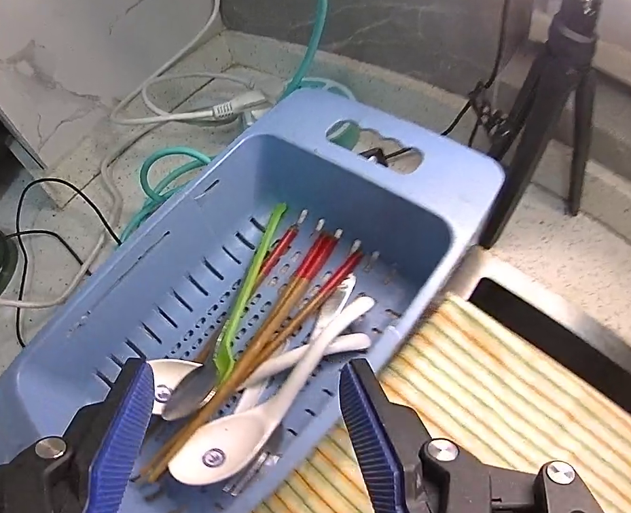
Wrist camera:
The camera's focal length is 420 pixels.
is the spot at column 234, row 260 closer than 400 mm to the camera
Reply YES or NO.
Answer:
YES
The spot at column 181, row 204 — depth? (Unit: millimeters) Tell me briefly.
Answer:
Close to 282 mm.
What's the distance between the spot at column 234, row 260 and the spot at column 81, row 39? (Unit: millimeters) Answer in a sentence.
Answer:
The distance is about 291 mm.
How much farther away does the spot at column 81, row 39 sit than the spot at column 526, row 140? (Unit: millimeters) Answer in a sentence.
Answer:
Depth difference is 97 mm.
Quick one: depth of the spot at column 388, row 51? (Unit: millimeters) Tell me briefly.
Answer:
Around 373 mm.
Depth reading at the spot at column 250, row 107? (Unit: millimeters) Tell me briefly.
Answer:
371 mm.
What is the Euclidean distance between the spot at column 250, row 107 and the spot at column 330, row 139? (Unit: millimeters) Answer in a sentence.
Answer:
It's about 111 mm.
